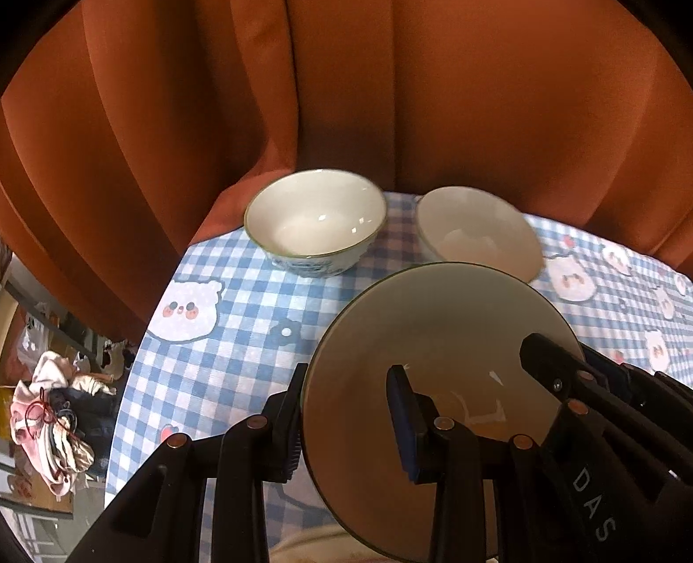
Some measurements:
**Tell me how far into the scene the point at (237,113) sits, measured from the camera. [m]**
0.308

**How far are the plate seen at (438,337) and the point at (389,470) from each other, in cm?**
6.4

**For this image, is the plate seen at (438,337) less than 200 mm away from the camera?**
yes

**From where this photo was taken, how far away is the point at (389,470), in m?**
0.094

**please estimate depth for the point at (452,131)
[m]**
0.264

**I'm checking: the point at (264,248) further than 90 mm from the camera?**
yes

